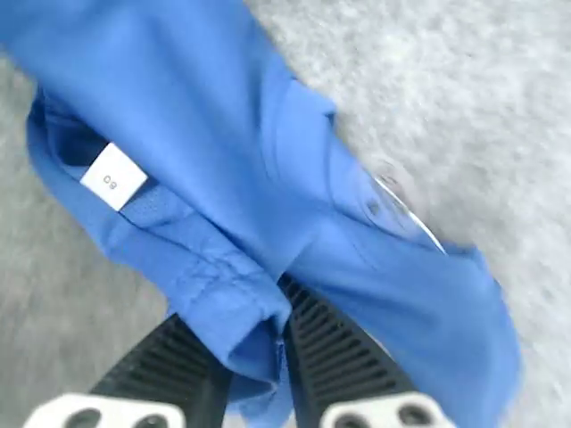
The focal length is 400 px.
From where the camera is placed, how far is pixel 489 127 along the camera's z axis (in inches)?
7.45

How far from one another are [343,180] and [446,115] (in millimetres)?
64

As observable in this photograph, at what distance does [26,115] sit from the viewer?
161mm

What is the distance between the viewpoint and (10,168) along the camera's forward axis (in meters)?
0.16

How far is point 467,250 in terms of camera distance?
19.7 centimetres

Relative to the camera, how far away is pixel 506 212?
0.20 metres

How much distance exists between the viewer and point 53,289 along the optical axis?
177 millimetres

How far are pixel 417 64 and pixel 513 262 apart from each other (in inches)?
4.38

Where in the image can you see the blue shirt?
(224, 178)

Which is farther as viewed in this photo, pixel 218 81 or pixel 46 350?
pixel 46 350

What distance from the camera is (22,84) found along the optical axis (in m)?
0.16

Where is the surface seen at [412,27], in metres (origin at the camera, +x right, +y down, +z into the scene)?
(0.051, -0.081, 0.175)

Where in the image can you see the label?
(112, 178)

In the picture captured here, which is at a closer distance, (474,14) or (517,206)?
(474,14)

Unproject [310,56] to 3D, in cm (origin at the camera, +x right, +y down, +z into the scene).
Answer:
(0.6, -6.7, 17.1)

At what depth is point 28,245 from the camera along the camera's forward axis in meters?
0.17

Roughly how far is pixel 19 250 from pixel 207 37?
12.0 cm

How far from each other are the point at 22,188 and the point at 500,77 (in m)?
0.21

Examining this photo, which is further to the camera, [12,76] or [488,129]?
[488,129]
